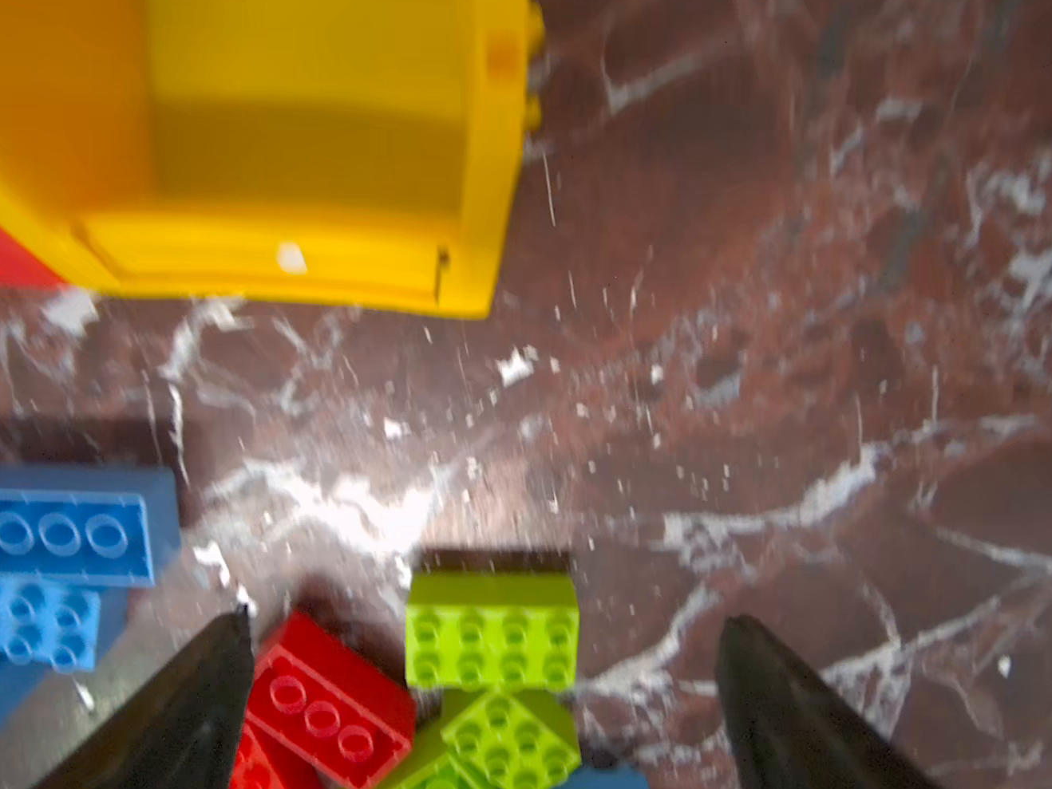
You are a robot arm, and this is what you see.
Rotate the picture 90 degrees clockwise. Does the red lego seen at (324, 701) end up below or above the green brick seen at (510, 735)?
Above

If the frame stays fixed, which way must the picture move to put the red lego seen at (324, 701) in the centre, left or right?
Right

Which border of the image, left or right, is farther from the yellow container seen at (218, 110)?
Right

